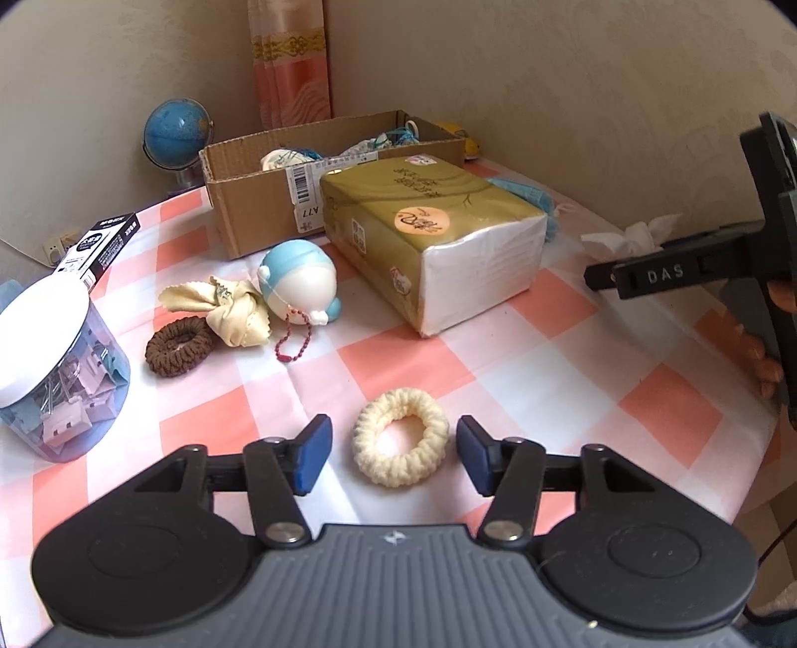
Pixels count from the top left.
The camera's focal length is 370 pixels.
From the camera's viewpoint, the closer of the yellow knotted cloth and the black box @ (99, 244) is the yellow knotted cloth.
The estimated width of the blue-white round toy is 4 cm.
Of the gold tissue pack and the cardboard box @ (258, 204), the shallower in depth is the gold tissue pack.
